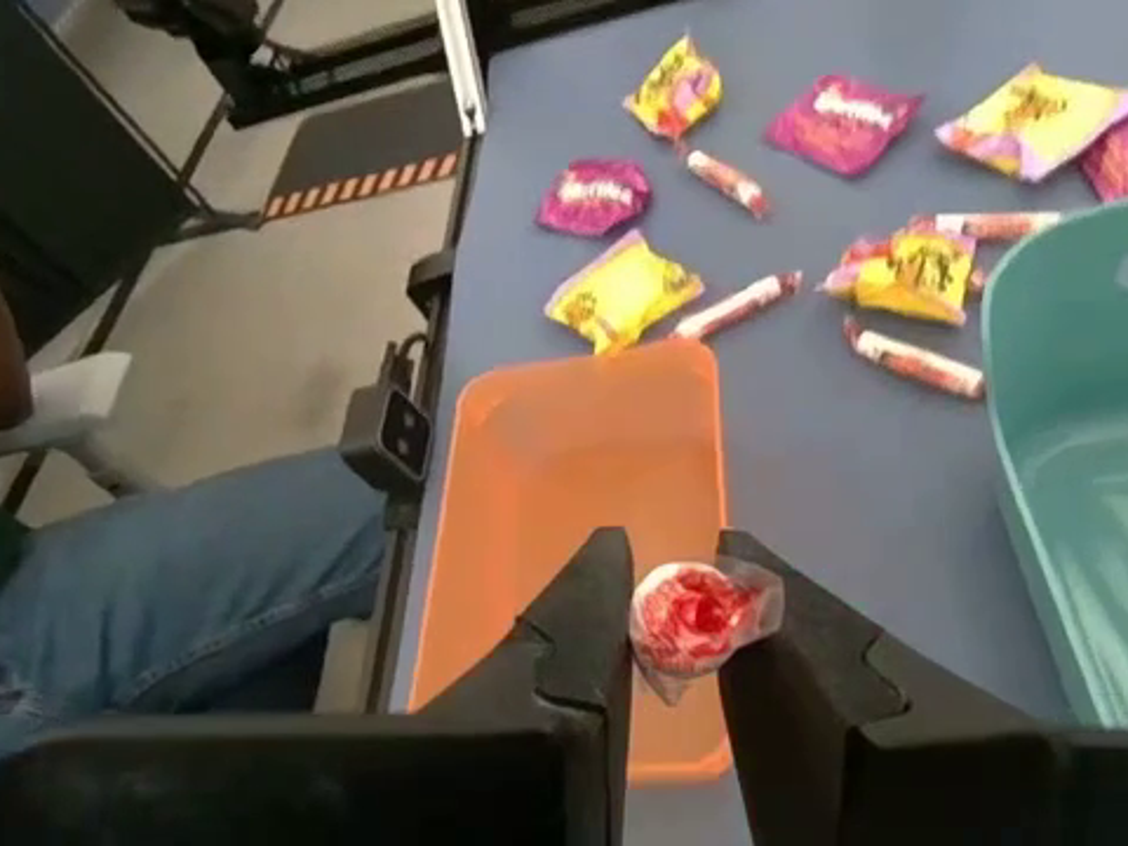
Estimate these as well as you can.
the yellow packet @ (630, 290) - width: 68 millimetres
